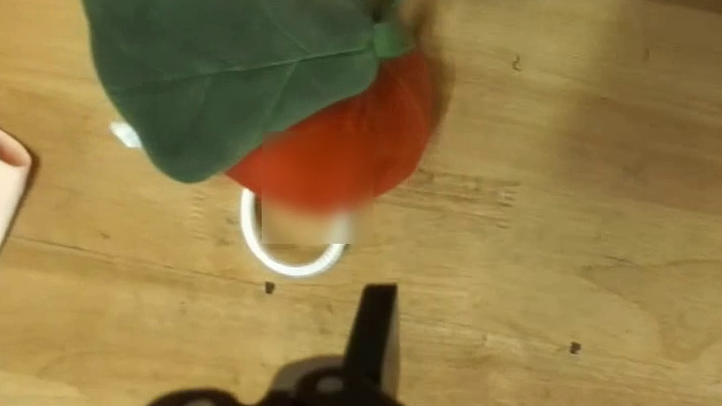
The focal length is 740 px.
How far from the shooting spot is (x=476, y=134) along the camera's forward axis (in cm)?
29.4

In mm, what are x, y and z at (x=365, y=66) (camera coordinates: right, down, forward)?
(1, -38, 206)

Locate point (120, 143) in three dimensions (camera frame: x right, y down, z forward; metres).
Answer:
(-0.102, -0.025, 0.333)

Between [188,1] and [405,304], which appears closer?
[188,1]

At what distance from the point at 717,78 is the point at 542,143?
7.0cm

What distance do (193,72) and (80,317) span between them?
0.707ft

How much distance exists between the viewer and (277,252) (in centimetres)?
33.5

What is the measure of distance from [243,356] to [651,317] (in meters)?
0.192

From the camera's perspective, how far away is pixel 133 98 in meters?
0.210

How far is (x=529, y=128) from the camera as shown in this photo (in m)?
0.288

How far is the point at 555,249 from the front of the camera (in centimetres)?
30.6

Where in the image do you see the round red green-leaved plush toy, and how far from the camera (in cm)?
(354, 123), 23.5 cm

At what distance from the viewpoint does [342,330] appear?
34.7 cm

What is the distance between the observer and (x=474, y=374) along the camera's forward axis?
0.340 metres

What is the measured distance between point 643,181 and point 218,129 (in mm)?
169

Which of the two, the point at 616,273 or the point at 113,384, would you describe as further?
the point at 113,384

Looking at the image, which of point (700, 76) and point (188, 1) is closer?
point (188, 1)

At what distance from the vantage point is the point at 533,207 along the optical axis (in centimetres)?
30.0
